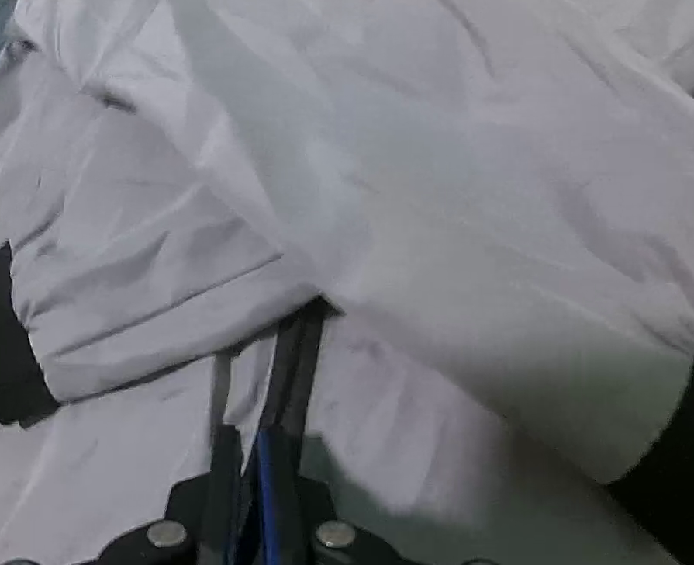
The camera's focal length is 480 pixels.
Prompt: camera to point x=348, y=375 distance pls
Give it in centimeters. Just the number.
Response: 12.7

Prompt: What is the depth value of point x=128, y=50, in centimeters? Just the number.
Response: 16.1

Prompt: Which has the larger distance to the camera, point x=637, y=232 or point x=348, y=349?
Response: point x=348, y=349

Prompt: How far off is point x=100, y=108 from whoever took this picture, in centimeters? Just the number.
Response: 19.2

